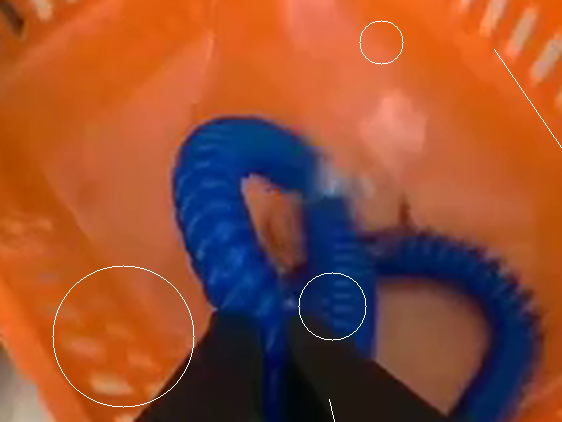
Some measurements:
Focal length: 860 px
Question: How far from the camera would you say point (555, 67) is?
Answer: 17.0 cm.

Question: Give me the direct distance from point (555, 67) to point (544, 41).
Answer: 0.6 cm.

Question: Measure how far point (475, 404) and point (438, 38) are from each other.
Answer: 7.6 cm.

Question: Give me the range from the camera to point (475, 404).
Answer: 15.5 cm.

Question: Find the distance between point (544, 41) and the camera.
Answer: 16.8 cm.

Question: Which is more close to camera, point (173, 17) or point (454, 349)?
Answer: Point (454, 349).

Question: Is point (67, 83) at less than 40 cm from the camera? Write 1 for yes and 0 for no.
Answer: 1

